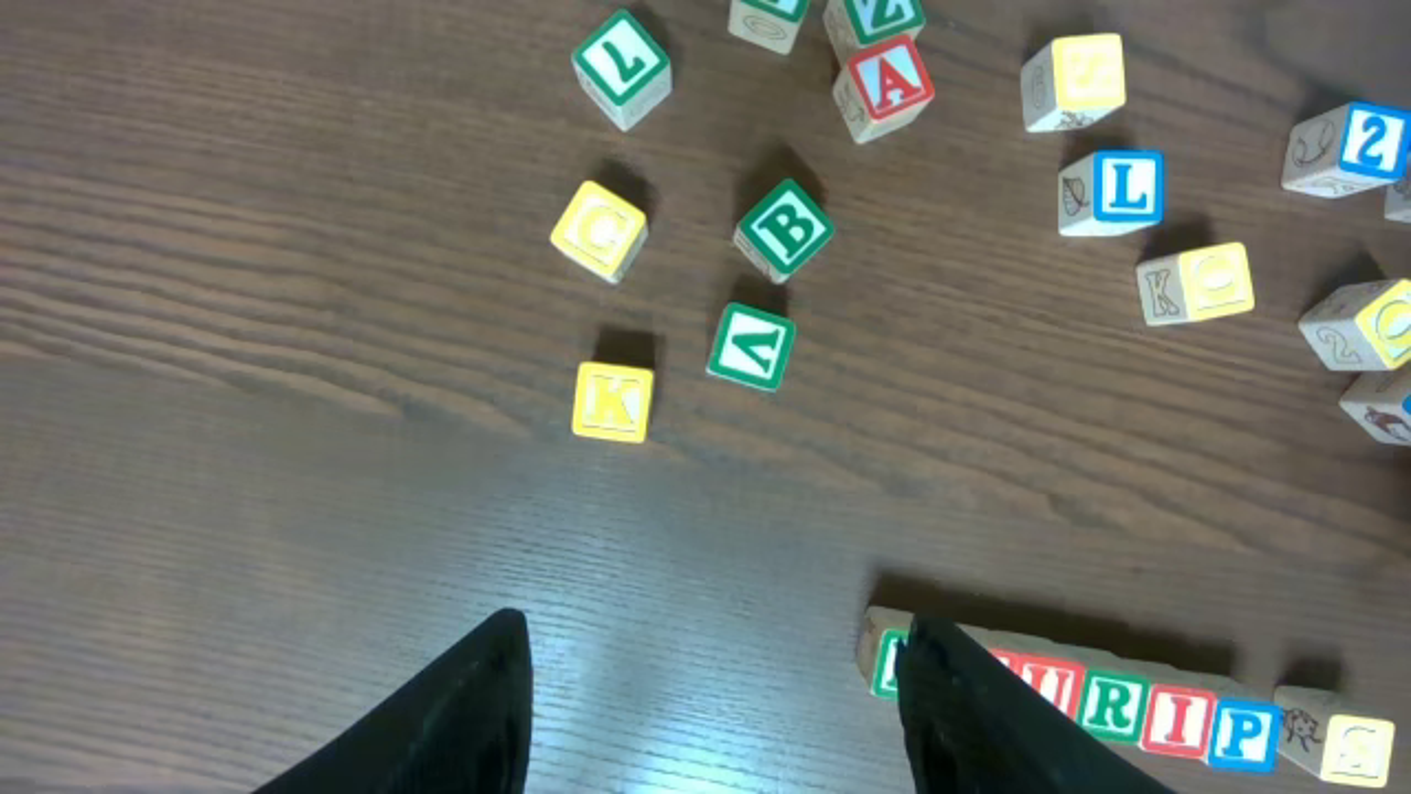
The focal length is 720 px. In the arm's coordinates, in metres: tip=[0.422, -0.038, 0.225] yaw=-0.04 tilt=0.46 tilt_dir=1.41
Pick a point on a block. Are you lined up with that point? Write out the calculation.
Block: at (1345, 157)
Where the gripper would land: (677, 470)
Gap right in the picture: about 0.283 m
Gap up in the picture: about 0.138 m
Picture right, in the arm's axes = (cos(yaw), sin(yaw)) = (cos(-0.04), sin(-0.04)) = (0.999, -0.040)
Picture up, in the arm's axes = (-sin(yaw), cos(yaw)) = (0.040, 0.999)
Move = gap right * picture right + gap up * picture up = 0.283 * (0.999, -0.040) + 0.138 * (0.040, 0.999) = (0.288, 0.127) m
New position = tip + move = (0.422, -0.038) + (0.288, 0.127) = (0.710, 0.089) m
Length of the move = sqrt(0.288^2 + 0.127^2) = 0.315 m
Lined up (within 0.02 m)? 0.315 >= 0.02, so no
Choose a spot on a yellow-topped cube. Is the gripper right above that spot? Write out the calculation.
Yellow-topped cube: at (600, 232)
Where the gripper would land: (677, 470)
Gap right in the picture: about -0.033 m
Gap up in the picture: about 0.101 m
Picture right, in the arm's axes = (cos(yaw), sin(yaw)) = (cos(-0.04), sin(-0.04)) = (0.999, -0.040)
Picture up, in the arm's axes = (-sin(yaw), cos(yaw)) = (0.040, 0.999)
Move = gap right * picture right + gap up * picture up = -0.033 * (0.999, -0.040) + 0.101 * (0.040, 0.999) = (-0.029, 0.102) m
New position = tip + move = (0.422, -0.038) + (-0.029, 0.102) = (0.393, 0.064) m
Length of the move = sqrt((-0.029)^2 + 0.102^2) = 0.106 m
Lined up (within 0.02 m)? 0.106 >= 0.02, so no
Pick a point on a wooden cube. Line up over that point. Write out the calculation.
Wooden cube: at (1074, 73)
Where the gripper would land: (677, 470)
Gap right in the picture: about 0.163 m
Gap up in the picture: about 0.171 m
Picture right, in the arm's axes = (cos(yaw), sin(yaw)) = (cos(-0.04), sin(-0.04)) = (0.999, -0.040)
Picture up, in the arm's axes = (-sin(yaw), cos(yaw)) = (0.040, 0.999)
Move = gap right * picture right + gap up * picture up = 0.163 * (0.999, -0.040) + 0.171 * (0.040, 0.999) = (0.170, 0.164) m
New position = tip + move = (0.422, -0.038) + (0.170, 0.164) = (0.592, 0.126) m
Length of the move = sqrt(0.170^2 + 0.164^2) = 0.236 m
Lined up before the move (within 0.02 m)? 0.236 >= 0.02, so no
